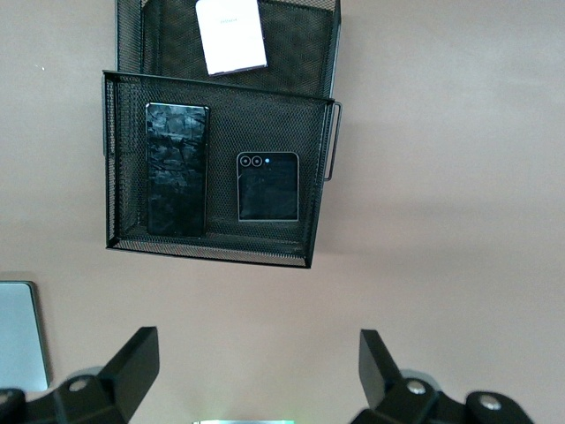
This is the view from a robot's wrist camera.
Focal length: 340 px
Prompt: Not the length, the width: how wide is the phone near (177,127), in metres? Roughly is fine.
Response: 0.07 metres

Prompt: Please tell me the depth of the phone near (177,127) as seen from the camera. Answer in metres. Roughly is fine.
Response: 0.38 metres

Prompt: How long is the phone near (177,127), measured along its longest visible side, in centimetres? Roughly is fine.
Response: 15 centimetres

